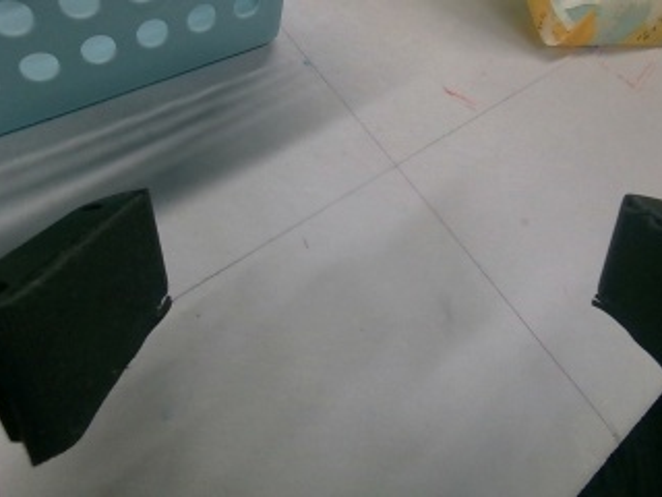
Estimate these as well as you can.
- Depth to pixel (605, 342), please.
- 13.8 centimetres
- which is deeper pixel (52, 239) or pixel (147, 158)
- pixel (147, 158)
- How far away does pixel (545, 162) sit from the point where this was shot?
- 16.1 centimetres
